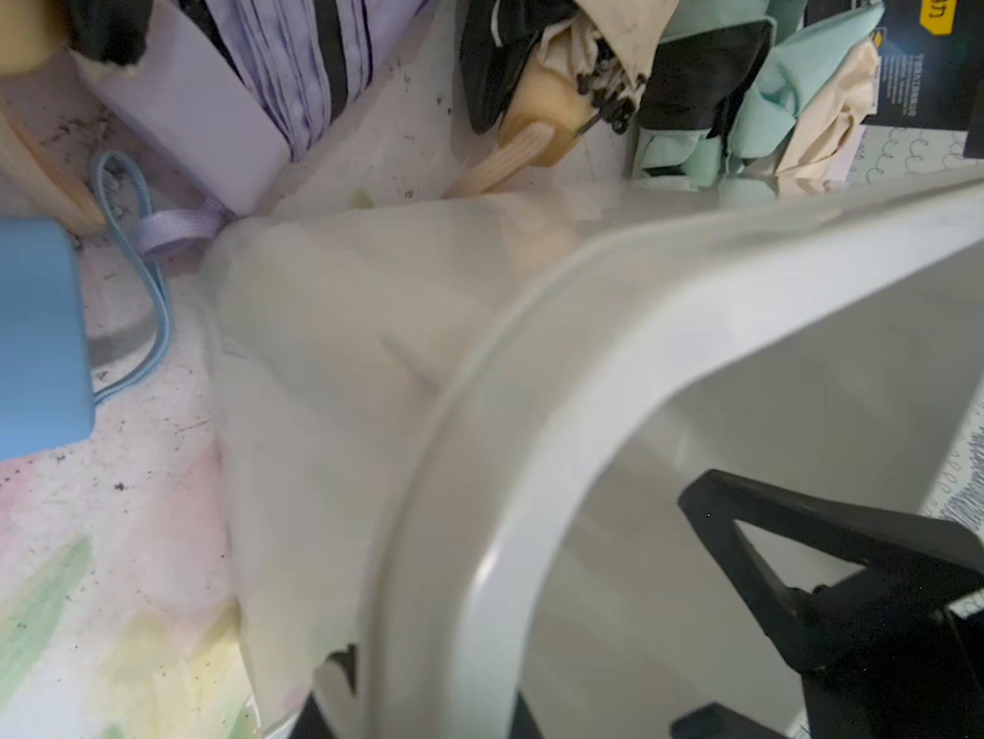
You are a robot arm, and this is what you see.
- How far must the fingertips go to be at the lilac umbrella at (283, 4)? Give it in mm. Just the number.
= 141
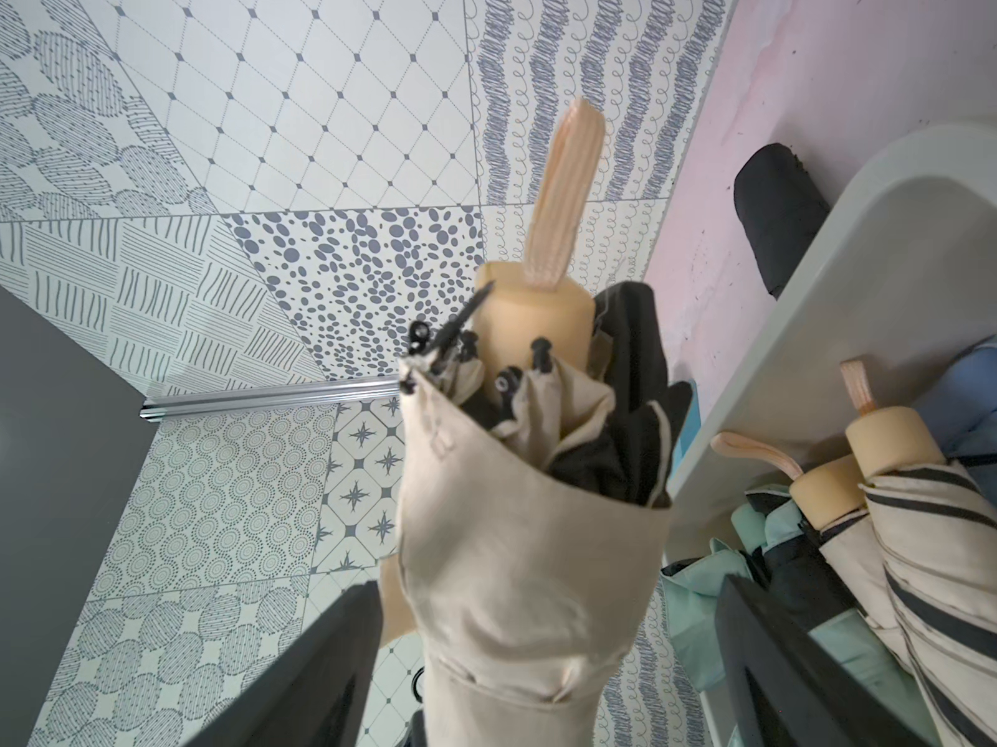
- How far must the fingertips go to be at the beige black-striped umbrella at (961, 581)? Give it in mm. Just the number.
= 141
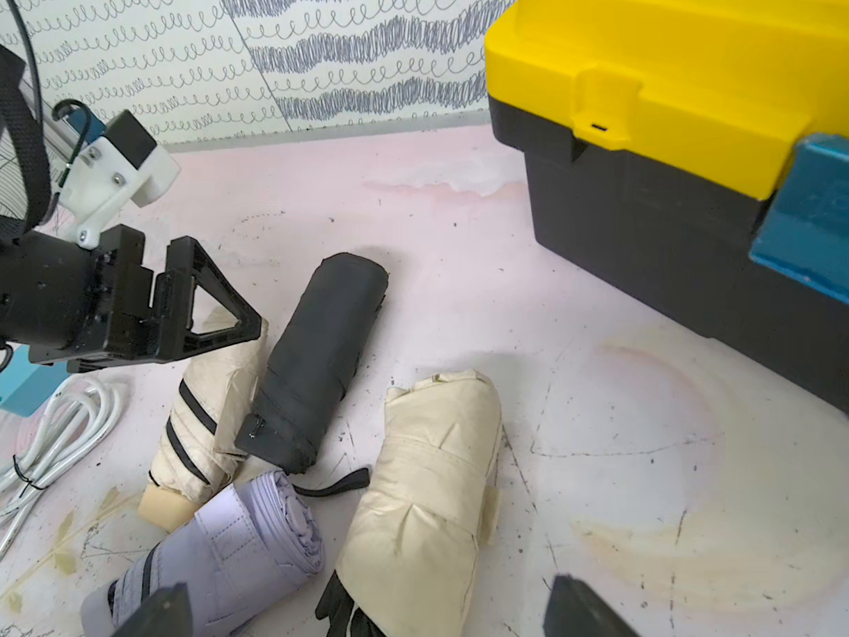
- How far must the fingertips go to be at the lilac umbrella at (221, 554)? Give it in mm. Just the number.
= 215
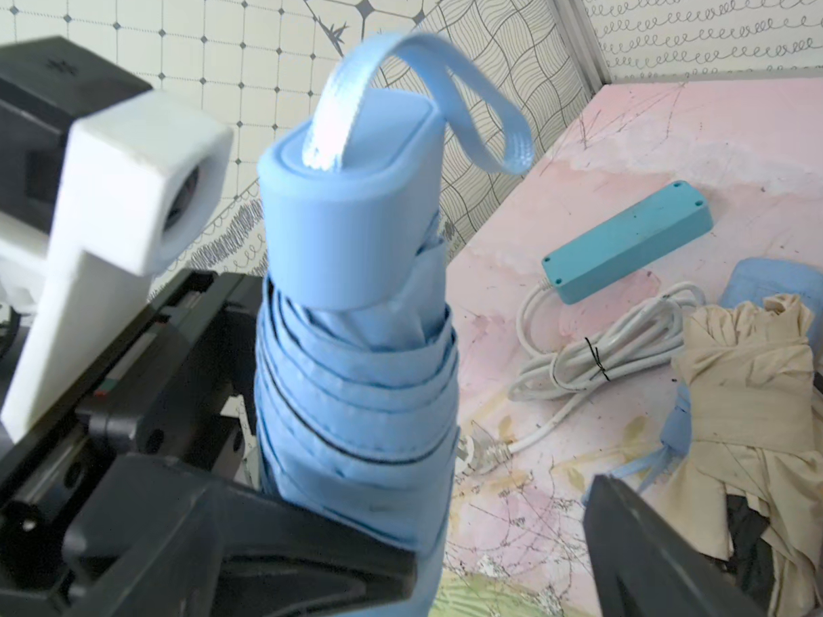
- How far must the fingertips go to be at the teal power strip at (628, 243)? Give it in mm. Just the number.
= 426
